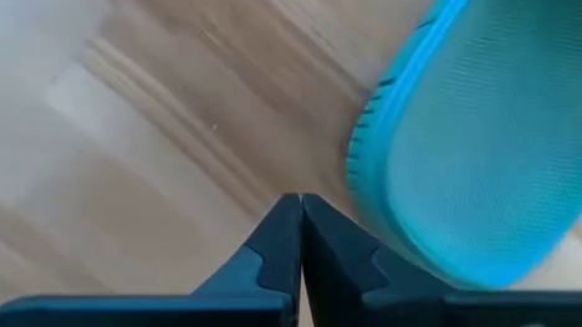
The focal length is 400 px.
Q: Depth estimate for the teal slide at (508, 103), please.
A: 14.7cm.
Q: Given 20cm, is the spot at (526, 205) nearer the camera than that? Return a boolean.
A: True
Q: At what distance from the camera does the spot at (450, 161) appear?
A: 14.4cm.
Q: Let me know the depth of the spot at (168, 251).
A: 14.2cm.
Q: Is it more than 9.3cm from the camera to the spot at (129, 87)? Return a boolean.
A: True
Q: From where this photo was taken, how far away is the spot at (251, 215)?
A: 14.8cm.
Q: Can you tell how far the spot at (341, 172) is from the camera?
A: 15.5cm.
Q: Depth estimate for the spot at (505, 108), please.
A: 14.7cm.
